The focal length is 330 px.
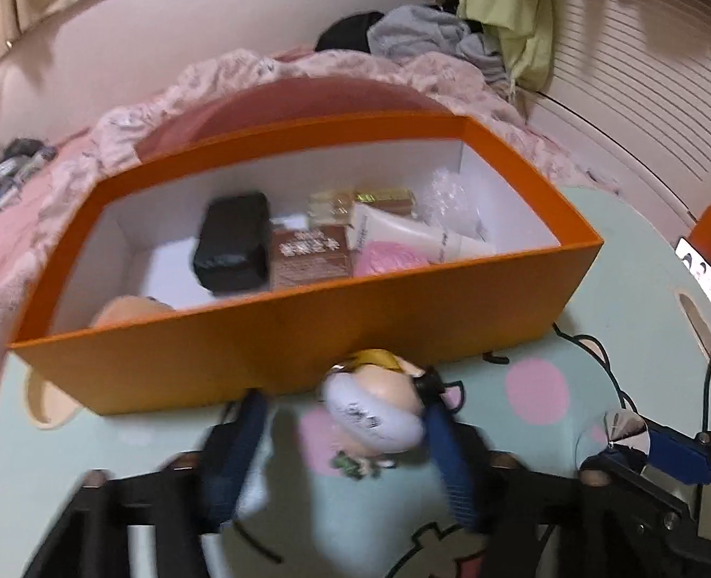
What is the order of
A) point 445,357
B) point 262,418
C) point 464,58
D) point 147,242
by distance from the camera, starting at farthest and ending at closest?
point 464,58, point 147,242, point 445,357, point 262,418

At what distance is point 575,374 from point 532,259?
8.5cm

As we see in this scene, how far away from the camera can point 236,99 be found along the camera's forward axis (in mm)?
235

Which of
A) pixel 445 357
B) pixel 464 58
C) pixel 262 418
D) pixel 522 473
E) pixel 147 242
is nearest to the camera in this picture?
pixel 522 473

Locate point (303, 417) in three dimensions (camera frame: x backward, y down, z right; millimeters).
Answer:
(-130, 54, -22)

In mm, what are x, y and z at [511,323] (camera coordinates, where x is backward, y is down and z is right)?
(-129, 14, 66)

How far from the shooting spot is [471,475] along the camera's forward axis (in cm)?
6.8

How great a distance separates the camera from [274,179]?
0.191m

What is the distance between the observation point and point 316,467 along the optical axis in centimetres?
11.6

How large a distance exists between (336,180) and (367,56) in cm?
88.9

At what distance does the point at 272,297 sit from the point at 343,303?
0.020 metres

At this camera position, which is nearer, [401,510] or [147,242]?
[401,510]

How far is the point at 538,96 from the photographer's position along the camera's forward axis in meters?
0.698

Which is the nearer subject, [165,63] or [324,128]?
[324,128]

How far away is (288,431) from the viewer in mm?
126

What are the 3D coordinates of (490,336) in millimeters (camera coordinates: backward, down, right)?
(-134, 20, 59)

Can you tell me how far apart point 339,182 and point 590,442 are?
202mm

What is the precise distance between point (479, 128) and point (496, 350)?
5.04 inches

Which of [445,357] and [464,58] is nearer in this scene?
[445,357]

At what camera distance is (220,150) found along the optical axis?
16.8 centimetres

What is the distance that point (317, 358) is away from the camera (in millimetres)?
114

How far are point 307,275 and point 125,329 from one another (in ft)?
0.290

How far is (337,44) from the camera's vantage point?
0.861 metres
